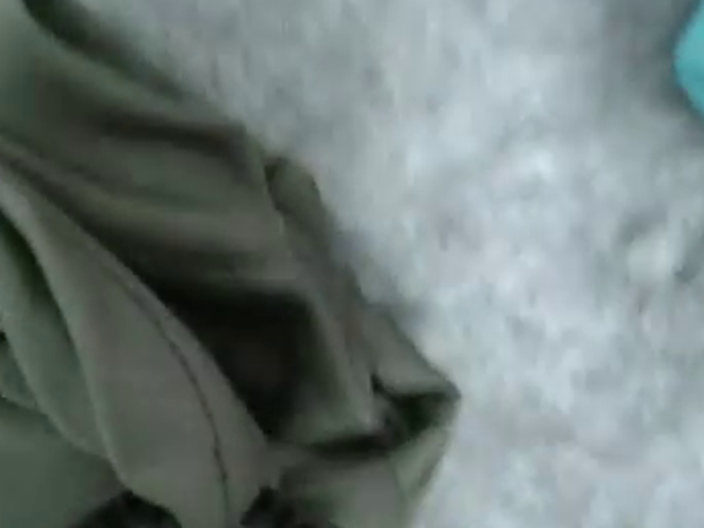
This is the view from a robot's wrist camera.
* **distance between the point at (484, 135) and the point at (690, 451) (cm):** 7.1
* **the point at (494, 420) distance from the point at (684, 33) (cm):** 7.3
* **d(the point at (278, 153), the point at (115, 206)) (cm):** 3.2
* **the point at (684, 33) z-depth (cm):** 16.4
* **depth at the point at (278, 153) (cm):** 16.3
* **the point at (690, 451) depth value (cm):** 17.8
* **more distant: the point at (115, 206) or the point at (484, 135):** point at (484, 135)
